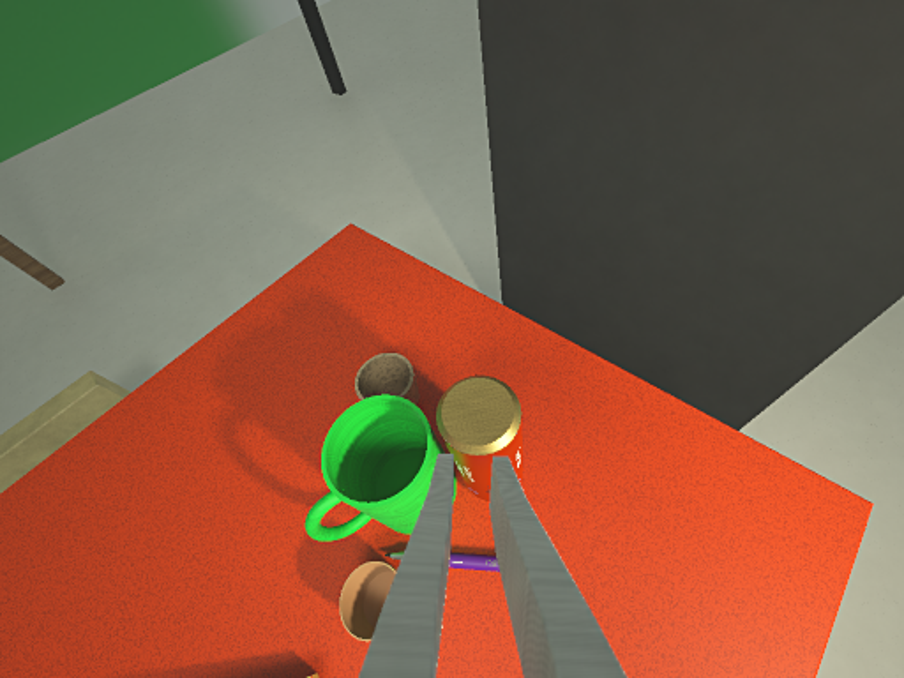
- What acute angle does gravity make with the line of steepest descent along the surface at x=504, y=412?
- 89°
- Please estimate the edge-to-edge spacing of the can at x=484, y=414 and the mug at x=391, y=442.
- 0.007 meters
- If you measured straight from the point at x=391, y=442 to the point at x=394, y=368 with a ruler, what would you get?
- 0.083 meters
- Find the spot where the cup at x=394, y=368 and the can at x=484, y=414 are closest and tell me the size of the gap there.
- 0.068 meters
